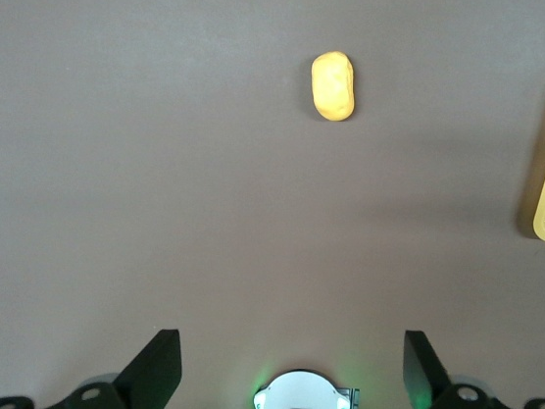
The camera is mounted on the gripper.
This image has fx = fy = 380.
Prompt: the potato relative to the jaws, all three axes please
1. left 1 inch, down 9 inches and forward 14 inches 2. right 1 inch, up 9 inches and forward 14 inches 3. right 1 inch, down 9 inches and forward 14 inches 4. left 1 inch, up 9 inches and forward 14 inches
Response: 2. right 1 inch, up 9 inches and forward 14 inches

